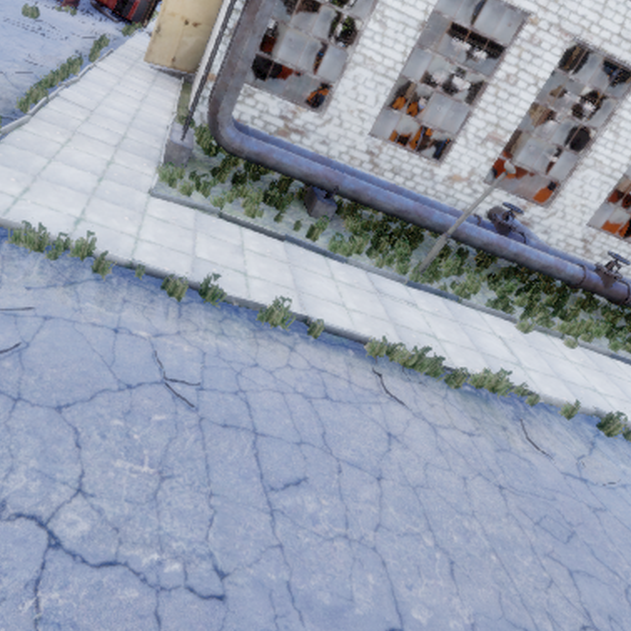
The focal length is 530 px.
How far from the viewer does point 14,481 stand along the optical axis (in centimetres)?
448

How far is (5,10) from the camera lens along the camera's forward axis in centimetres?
1764

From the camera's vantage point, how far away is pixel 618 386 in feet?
43.8

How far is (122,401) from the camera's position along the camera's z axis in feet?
18.9

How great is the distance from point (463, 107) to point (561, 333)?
2621 centimetres

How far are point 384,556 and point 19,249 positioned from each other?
582 cm

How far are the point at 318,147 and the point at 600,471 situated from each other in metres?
11.7

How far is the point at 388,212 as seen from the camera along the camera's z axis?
13924 mm

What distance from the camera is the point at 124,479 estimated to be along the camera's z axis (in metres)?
5.05

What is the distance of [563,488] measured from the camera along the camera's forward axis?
8681mm

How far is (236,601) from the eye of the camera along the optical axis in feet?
15.6

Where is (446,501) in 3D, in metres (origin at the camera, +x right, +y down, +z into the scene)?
(1.50, 2.15, 7.14)

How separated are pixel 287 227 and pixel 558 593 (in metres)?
8.02

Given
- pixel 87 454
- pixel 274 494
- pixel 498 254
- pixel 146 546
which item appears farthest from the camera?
pixel 498 254

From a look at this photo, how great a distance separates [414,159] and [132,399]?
14.5 m

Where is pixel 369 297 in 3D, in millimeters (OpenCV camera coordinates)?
(1024, -424, 11057)

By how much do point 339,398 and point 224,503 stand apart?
107 inches

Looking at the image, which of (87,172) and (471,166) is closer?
(87,172)

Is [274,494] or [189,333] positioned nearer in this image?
[274,494]

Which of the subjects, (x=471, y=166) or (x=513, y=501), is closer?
(x=513, y=501)

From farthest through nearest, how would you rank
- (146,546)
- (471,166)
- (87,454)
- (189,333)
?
1. (471,166)
2. (189,333)
3. (87,454)
4. (146,546)

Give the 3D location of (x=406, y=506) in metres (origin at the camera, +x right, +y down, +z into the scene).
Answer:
(0.97, 2.10, 6.70)

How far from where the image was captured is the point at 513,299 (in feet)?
50.4
